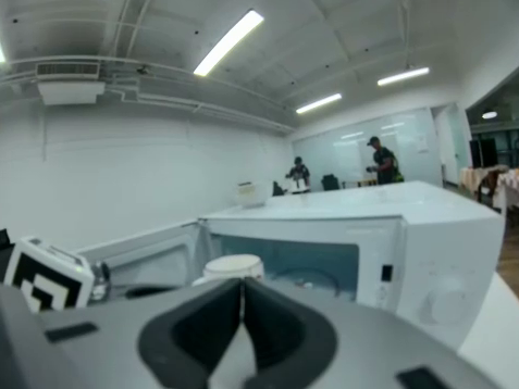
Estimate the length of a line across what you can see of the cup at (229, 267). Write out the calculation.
Actual size ≈ 7.2 cm
Edge pixels: (203, 271), (263, 264)
Size in pixels = √((263 - 203)² + (271 - 264)²) = 60 px
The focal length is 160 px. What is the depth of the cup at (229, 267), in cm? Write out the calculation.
Distance = focal length · actual size / size in pixels = 160 · 7.2 / 60 = 19.2 cm
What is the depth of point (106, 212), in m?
2.16
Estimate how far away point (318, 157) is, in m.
4.95
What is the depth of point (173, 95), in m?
2.71
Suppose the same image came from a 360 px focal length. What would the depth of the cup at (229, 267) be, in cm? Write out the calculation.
Distance = focal length · actual size / size in pixels = 360 · 7.2 / 60 = 43.2 cm
